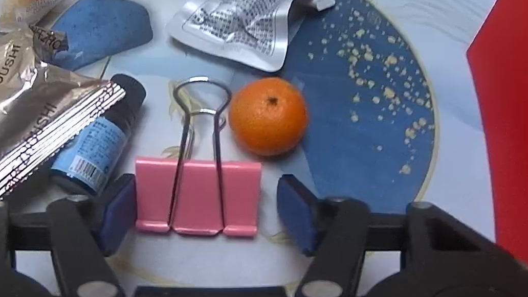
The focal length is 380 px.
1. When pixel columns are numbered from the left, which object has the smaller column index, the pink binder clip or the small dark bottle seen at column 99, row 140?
the small dark bottle
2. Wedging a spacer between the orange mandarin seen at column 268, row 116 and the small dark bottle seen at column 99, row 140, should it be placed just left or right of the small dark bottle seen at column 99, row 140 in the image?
right
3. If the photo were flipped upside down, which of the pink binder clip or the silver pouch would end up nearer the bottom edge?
the silver pouch
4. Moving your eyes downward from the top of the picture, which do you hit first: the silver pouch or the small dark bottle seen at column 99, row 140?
the silver pouch
